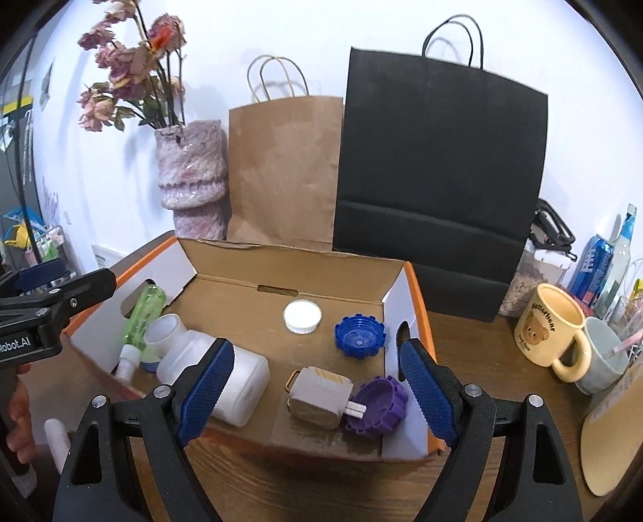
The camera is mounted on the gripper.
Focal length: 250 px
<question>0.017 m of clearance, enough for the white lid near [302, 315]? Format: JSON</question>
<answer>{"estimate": false}</answer>
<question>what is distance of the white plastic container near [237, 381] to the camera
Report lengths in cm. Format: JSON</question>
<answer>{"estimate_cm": 16.8}</answer>
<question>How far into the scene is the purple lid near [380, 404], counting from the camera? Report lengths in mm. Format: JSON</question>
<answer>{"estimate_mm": 163}</answer>
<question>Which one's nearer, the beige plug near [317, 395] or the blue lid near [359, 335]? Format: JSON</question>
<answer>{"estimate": "beige plug"}</answer>
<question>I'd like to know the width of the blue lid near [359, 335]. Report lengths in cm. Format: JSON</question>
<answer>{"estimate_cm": 5.3}</answer>
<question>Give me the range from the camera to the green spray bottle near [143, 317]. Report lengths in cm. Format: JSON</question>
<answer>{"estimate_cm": 21.0}</answer>
